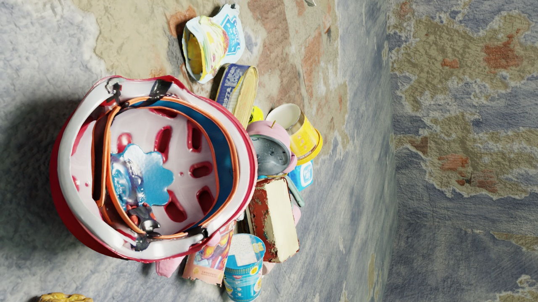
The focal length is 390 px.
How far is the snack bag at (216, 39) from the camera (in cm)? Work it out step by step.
Endpoints: (203, 15), (203, 83)
True span ~ 12.5 cm
Span in pixels = 83 - 15 = 68 px
Distance = focal length * true span / span in pixels = 390 * 12.5 / 68 = 71.7 cm
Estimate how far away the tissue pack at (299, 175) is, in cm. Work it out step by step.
Endpoints: (289, 176), (312, 160)
True span ~ 7.9 cm
Span in pixels = sqrt((312 - 289)**2 + (176 - 160)**2) = 28 px
Distance = focal length * true span / span in pixels = 390 * 7.9 / 28 = 110.0 cm
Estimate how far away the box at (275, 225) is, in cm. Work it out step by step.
Endpoints: (262, 179), (282, 262)
True span ~ 17.6 cm
Span in pixels = sqrt((282 - 262)**2 + (262 - 179)**2) = 85 px
Distance = focal length * true span / span in pixels = 390 * 17.6 / 85 = 80.8 cm
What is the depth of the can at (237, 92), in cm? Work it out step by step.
Endpoints: (255, 67), (241, 124)
True span ~ 11.1 cm
Span in pixels = sqrt((255 - 241)**2 + (124 - 67)**2) = 59 px
Distance = focal length * true span / span in pixels = 390 * 11.1 / 59 = 73.4 cm
